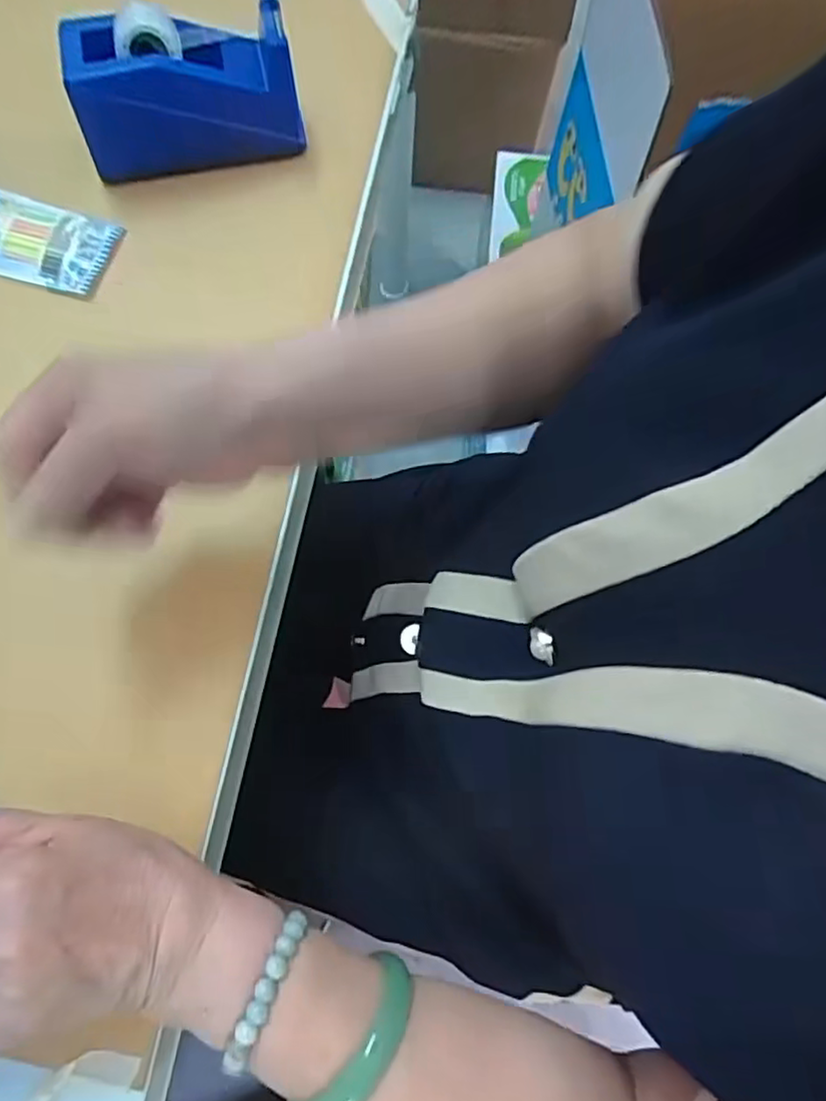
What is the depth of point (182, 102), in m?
0.402
